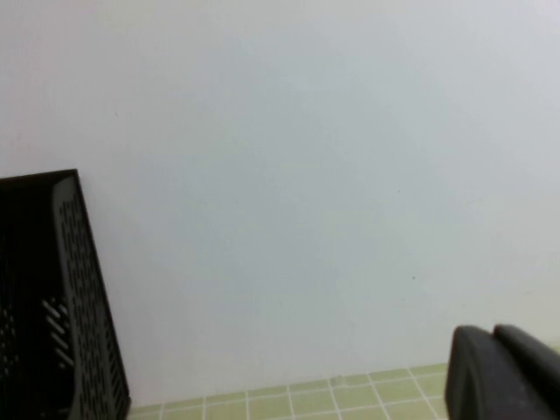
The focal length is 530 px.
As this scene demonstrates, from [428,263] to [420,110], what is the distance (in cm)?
16.0

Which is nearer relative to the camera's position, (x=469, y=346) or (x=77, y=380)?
(x=469, y=346)

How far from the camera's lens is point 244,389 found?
0.576 meters

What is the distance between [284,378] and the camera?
0.578 m

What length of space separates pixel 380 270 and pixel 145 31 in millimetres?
327

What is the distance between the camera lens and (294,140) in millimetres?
510

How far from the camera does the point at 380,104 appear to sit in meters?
0.508

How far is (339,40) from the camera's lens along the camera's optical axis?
0.490 meters

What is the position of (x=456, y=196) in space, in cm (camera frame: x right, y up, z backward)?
(18.6, 2.0, -54.0)

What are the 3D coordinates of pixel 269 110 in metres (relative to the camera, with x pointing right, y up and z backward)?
(-0.003, 0.100, -0.500)

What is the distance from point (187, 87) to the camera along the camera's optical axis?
1.605ft

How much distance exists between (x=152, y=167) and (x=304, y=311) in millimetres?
216

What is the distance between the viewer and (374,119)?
51.1 cm

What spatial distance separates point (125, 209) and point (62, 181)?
2.51 inches

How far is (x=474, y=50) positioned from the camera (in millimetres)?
503

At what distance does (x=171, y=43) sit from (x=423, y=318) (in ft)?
1.249

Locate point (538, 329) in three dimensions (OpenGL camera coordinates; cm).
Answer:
(29.4, -12.6, -59.2)

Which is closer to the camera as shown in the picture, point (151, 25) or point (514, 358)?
point (514, 358)

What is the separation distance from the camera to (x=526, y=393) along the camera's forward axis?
0.276 feet

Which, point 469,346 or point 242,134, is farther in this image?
point 242,134

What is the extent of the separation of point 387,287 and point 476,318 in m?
0.109
